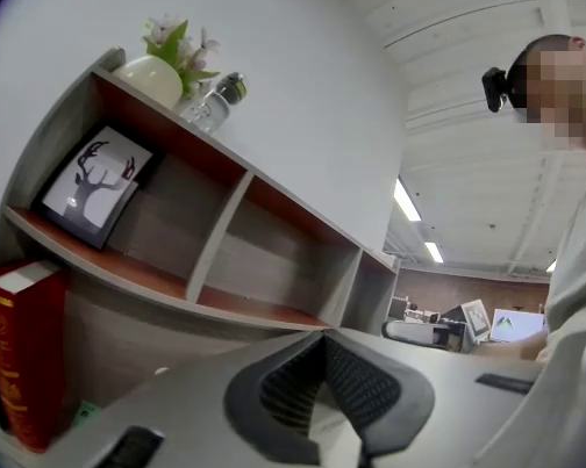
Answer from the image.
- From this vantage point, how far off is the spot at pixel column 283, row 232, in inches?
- Around 17 inches
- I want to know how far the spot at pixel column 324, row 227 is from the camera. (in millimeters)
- Around 376 millimeters
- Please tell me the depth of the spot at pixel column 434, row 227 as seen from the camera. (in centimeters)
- Around 277 centimeters
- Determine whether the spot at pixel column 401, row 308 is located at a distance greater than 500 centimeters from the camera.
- No
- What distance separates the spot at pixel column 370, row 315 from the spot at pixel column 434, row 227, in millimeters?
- Around 3331 millimeters
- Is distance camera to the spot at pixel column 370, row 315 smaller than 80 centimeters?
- Yes
